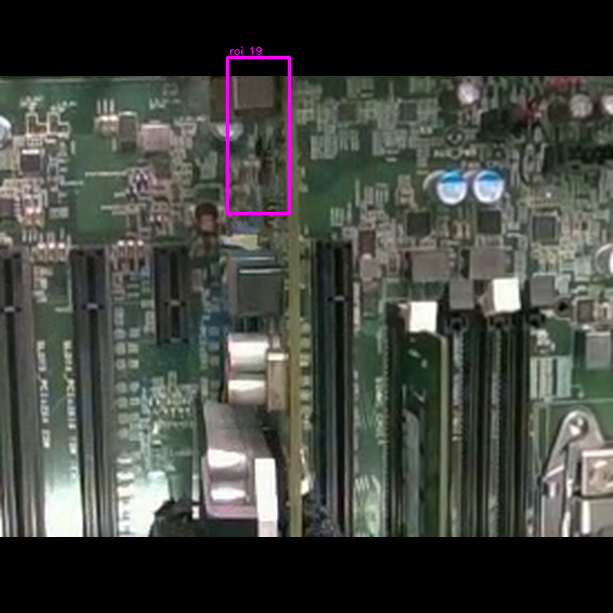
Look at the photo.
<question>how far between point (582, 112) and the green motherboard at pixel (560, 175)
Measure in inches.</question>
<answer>0.8 inches.</answer>
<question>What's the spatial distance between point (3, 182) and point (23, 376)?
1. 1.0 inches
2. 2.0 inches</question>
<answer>2. 2.0 inches</answer>
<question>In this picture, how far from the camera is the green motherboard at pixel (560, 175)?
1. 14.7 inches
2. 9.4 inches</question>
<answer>2. 9.4 inches</answer>
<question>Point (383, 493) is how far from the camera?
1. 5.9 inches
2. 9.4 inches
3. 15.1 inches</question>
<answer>2. 9.4 inches</answer>
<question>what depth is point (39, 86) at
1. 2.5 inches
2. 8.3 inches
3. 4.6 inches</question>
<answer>2. 8.3 inches</answer>
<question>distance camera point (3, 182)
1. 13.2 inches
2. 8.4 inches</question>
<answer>2. 8.4 inches</answer>
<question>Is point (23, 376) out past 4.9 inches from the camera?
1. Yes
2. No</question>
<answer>1. Yes</answer>
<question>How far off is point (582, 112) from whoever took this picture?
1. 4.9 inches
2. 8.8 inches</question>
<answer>2. 8.8 inches</answer>
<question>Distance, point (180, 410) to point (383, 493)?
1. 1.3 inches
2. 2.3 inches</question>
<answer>2. 2.3 inches</answer>
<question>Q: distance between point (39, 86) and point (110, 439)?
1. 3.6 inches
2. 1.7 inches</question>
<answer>1. 3.6 inches</answer>
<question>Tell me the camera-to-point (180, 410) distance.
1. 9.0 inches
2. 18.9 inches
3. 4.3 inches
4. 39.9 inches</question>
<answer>1. 9.0 inches</answer>
